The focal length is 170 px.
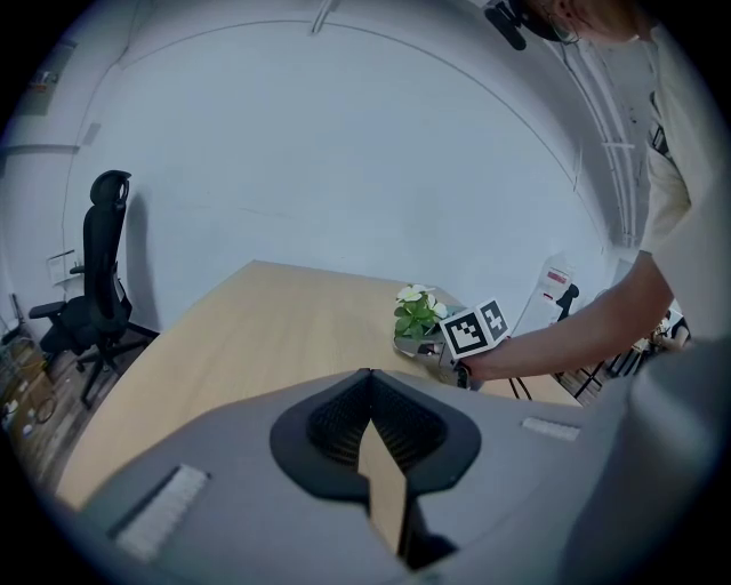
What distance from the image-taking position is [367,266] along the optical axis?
0.88 metres

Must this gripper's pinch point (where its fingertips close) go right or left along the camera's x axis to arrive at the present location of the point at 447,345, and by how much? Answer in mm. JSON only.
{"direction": "right", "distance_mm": 126}

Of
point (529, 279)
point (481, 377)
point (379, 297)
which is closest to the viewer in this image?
point (481, 377)

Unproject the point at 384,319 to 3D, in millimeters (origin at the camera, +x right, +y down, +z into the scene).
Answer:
(47, 89, 501)

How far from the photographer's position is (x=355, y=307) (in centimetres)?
52.7

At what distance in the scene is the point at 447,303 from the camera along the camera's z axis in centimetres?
74.7

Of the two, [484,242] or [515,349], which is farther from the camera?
[484,242]

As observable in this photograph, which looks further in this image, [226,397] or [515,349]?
[515,349]

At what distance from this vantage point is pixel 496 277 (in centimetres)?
110.9

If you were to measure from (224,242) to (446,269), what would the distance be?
120.6cm

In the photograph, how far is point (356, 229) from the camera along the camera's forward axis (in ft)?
2.61

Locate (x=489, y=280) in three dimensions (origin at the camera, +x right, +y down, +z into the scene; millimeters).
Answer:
(876, -62, 1103)

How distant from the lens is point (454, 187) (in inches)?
31.42

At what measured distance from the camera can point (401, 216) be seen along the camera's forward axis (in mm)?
811

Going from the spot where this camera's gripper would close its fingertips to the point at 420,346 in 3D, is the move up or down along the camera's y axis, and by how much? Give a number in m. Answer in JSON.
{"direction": "down", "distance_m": 0.055}

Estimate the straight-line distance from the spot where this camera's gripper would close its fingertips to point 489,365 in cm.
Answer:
23.0

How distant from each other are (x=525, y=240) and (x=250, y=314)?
1.72 m

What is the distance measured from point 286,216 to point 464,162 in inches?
38.10

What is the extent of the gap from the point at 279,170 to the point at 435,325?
0.84 metres

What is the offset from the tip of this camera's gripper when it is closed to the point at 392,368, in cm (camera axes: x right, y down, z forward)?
(4.0, 10.6, 21.6)

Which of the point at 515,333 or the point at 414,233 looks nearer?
the point at 414,233

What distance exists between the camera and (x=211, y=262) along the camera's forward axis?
0.70m

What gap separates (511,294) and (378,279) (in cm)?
122.8

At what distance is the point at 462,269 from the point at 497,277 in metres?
0.39

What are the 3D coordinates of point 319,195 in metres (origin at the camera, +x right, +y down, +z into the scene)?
(-0.219, -0.417, 0.703)

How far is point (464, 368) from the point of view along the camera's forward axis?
26.1 cm

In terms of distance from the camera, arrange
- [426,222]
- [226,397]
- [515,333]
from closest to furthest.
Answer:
1. [226,397]
2. [426,222]
3. [515,333]
